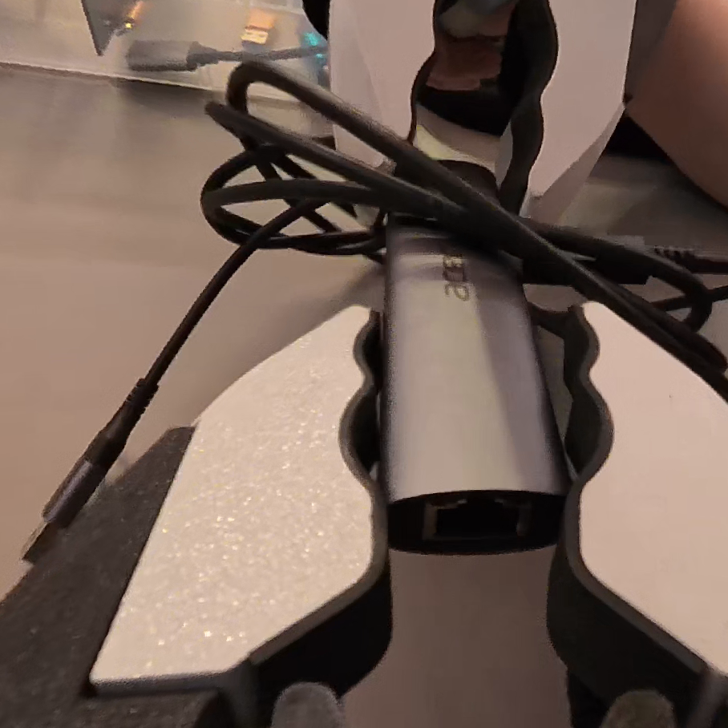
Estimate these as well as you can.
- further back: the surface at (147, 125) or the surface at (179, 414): the surface at (147, 125)
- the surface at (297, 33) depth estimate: 31 centimetres
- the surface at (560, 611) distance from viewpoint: 7 centimetres
